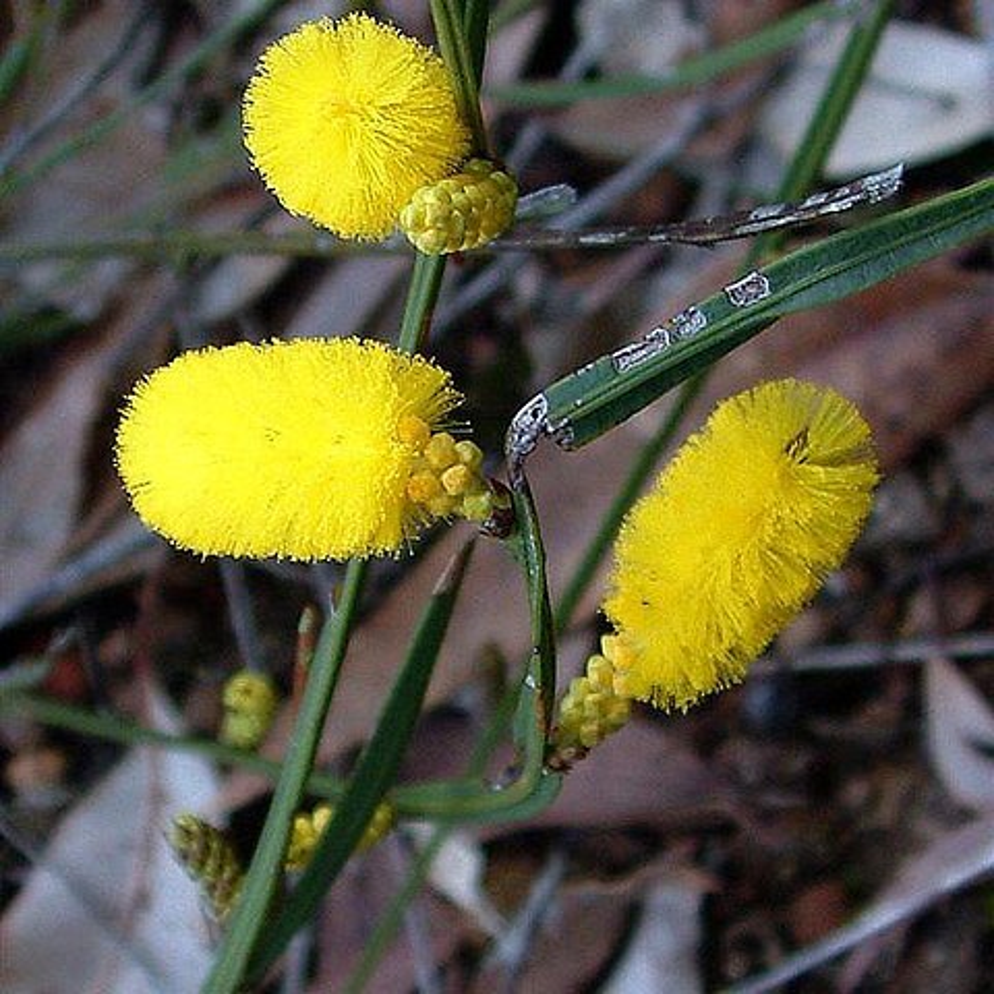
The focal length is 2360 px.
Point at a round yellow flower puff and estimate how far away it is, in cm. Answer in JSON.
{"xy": [282, 446], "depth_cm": 10.8}
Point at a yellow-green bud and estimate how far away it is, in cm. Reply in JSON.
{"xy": [460, 210], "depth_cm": 11.1}
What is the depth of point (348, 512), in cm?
10.8
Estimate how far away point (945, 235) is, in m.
0.113
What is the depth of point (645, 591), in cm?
11.5
